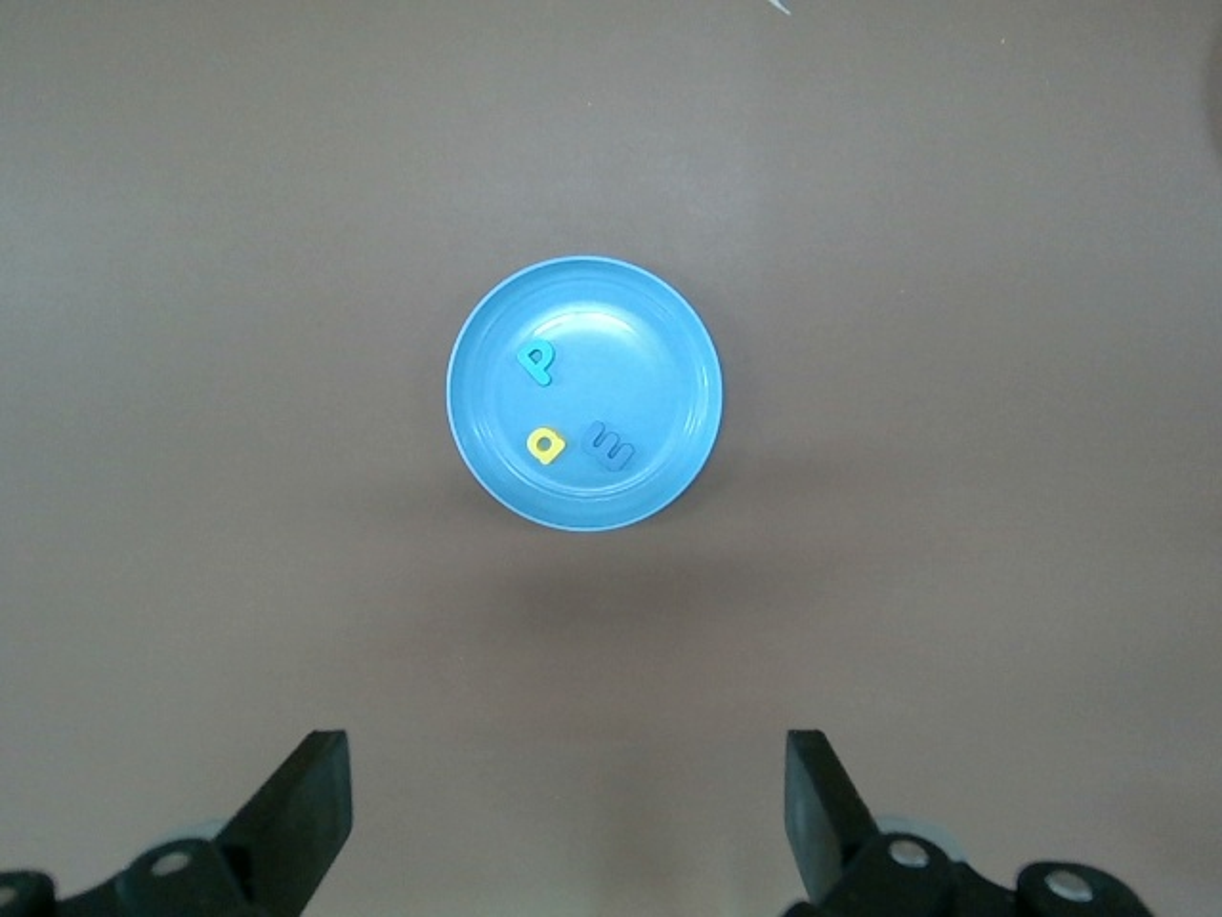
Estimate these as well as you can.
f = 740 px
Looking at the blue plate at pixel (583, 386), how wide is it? 0.196 metres
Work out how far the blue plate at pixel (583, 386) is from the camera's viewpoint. 0.547 metres
